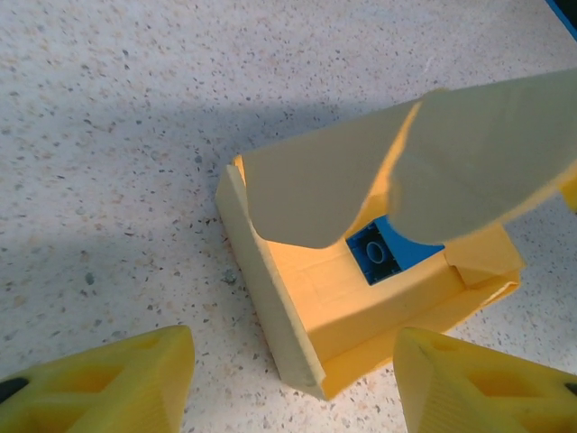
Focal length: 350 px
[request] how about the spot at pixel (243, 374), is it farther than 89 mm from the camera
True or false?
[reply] true
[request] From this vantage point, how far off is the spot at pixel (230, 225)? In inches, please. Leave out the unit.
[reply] 7.0
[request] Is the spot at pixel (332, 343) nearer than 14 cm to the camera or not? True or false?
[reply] false
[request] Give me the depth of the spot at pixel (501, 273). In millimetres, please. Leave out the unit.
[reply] 214
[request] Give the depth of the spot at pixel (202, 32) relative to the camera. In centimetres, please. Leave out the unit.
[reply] 24.7
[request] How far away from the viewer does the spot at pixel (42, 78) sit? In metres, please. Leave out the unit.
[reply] 0.188
